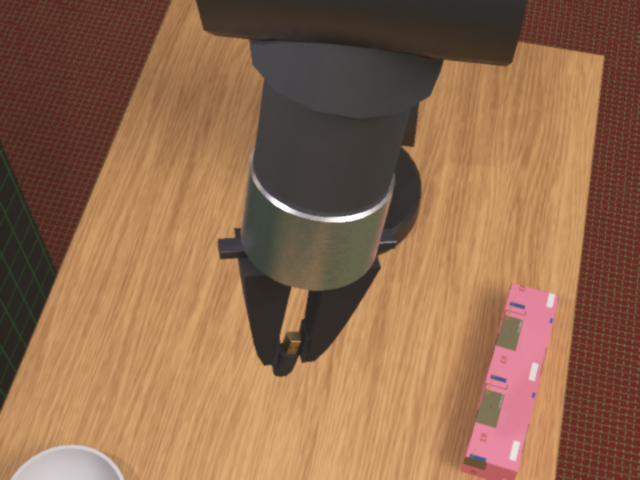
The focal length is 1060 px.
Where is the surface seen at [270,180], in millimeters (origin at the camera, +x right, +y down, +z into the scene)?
(-23, -27, 484)

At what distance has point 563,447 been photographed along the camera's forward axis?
1.92 m

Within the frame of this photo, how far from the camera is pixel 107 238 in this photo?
1.06 meters

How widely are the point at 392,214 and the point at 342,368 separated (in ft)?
0.53

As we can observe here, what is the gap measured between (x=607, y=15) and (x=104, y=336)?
1822mm

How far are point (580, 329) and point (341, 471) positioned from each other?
3.974ft

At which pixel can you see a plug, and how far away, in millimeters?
(287,354), 607 millimeters

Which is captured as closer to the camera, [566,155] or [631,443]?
[566,155]

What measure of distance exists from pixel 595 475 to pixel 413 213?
1.04 m

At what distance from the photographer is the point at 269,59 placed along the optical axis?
1.415 ft

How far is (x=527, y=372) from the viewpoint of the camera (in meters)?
0.94

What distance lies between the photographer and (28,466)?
0.90m

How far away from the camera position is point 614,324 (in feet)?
6.72

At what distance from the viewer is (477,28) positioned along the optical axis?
0.38 m

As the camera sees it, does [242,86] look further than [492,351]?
Yes

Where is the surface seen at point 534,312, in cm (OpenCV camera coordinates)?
(19.7, 6.7, 97.2)

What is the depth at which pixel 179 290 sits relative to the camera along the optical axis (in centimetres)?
103.1

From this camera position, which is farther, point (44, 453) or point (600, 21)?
point (600, 21)
